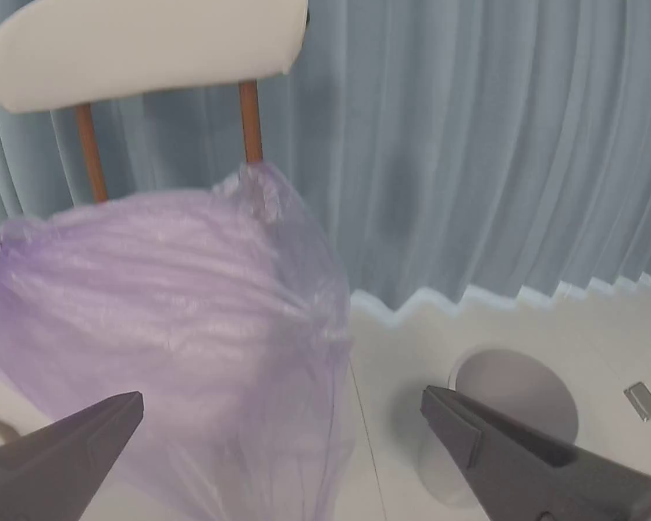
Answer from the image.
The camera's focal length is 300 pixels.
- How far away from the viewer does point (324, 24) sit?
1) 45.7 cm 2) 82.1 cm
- 1) 45.7 cm
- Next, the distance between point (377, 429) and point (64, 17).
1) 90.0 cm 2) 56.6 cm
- 1) 90.0 cm
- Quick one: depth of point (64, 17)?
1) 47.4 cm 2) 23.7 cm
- 2) 23.7 cm
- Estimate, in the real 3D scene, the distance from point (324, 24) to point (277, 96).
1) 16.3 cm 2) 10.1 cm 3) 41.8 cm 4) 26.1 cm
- 1) 16.3 cm
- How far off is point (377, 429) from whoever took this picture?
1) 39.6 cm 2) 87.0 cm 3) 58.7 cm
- 3) 58.7 cm
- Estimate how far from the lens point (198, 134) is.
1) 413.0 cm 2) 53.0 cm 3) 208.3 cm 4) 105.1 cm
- 2) 53.0 cm
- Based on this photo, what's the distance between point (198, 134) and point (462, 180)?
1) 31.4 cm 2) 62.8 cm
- 2) 62.8 cm
